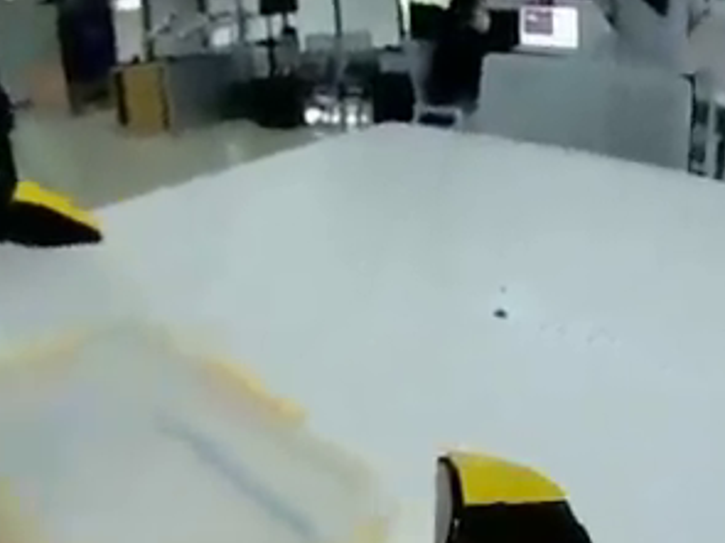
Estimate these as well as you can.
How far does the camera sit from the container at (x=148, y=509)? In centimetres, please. About 22.2 centimeters.
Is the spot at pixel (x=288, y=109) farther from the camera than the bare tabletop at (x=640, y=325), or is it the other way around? The spot at pixel (x=288, y=109).
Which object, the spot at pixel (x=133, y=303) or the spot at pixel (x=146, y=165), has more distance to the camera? The spot at pixel (x=146, y=165).
